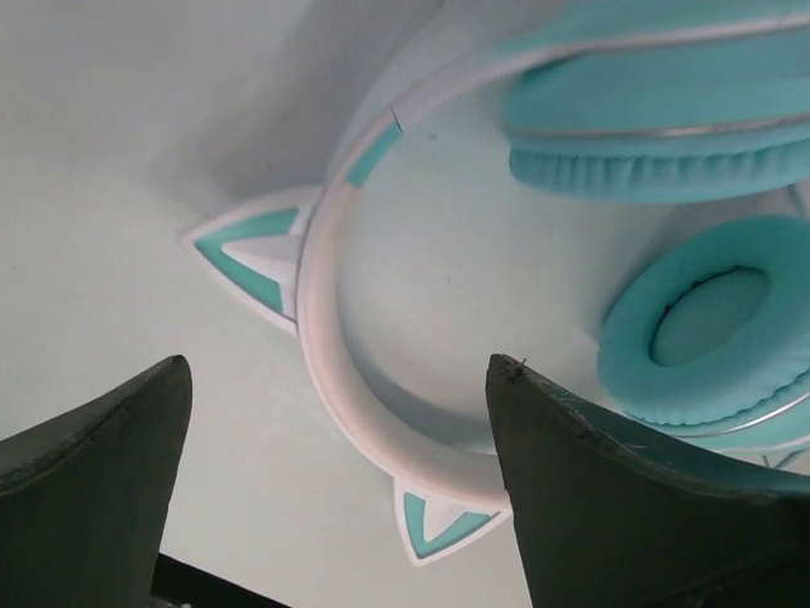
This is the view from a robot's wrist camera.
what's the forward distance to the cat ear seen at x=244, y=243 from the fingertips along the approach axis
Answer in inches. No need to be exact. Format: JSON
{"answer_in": 2}
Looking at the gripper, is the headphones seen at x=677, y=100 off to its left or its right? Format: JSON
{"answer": "right"}
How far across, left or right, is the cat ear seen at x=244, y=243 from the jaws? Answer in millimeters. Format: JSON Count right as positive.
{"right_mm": -31}
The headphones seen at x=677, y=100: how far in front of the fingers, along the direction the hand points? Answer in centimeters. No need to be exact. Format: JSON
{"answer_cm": 4}
